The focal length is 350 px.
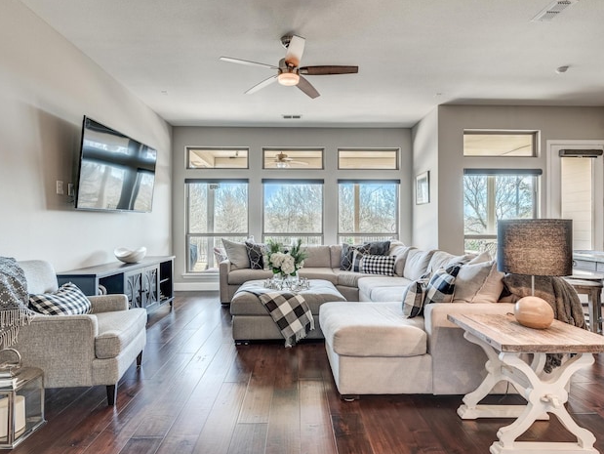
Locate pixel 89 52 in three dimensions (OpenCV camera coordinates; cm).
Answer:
(-215, -177, 357)

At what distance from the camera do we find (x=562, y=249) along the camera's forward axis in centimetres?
193

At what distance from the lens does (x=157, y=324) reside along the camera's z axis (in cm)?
414

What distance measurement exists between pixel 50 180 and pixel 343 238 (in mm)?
4563

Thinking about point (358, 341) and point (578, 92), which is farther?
point (578, 92)

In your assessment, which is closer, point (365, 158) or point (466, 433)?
point (466, 433)

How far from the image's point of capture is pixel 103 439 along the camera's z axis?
1875 mm

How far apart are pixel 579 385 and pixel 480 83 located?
350cm

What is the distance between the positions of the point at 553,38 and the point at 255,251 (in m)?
4.21

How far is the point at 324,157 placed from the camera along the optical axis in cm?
639

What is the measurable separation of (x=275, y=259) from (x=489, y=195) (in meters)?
3.89

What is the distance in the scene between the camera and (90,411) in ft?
7.09

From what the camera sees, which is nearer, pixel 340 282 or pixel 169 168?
pixel 340 282

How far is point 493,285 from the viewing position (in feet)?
8.09

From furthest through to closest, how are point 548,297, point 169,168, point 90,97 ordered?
point 169,168
point 90,97
point 548,297

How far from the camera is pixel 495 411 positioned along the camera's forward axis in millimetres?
2107

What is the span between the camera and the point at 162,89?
456 centimetres

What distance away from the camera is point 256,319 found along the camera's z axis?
11.2 ft

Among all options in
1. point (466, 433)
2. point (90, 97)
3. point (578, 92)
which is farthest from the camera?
point (578, 92)

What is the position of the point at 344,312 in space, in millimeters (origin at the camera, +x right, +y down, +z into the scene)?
(326, 653, 2682)

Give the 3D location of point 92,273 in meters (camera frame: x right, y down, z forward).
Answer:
(-1.84, 0.41, 3.08)

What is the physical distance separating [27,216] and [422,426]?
10.8 feet

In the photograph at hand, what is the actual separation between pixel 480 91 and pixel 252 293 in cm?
398
